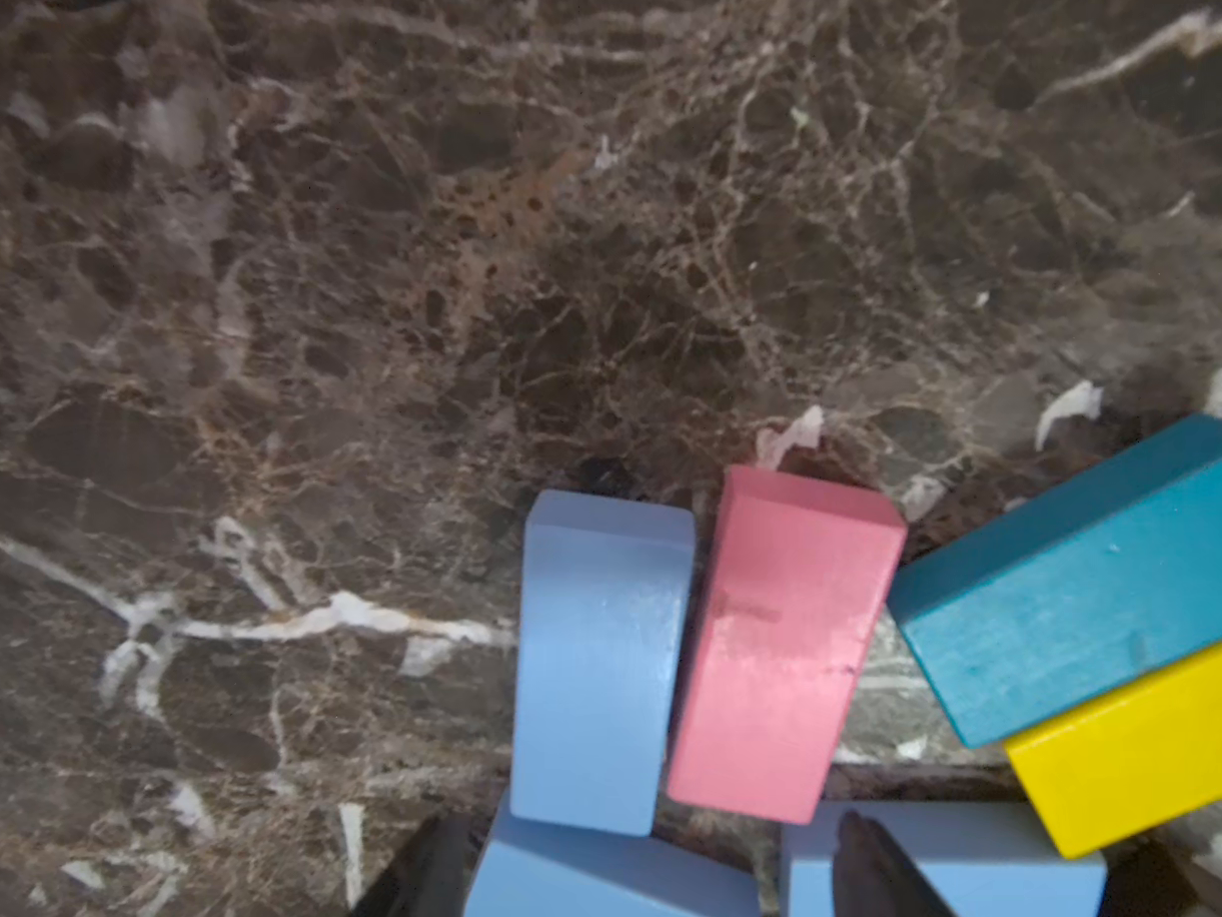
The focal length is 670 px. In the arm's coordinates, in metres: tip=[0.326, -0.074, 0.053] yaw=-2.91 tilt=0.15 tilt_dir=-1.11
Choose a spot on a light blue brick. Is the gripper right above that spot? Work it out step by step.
Light blue brick: pixel (613, 916)
Spot straight below the gripper: (657, 712)
Error right in the picture: about -0.009 m
Error up in the picture: about -0.048 m
Picture right, in the arm's axes = (cos(yaw), sin(yaw)) = (cos(-2.91), sin(-2.91)) = (-0.973, -0.230)
Picture up, in the arm's axes = (-sin(yaw), cos(yaw)) = (0.230, -0.973)
Move = error right * picture right + error up * picture up = -0.009 * (-0.973, -0.230) + (-0.048) * (0.230, -0.973) = (-0.002, 0.049) m
Goal = tip + move = (0.326, -0.074) + (-0.002, 0.049) = (0.324, -0.025) m
Distance to move = sqrt((-0.002)^2 + 0.049^2) = 0.049 m
Lined up (within 0.02 m)? 0.049 >= 0.02, so no
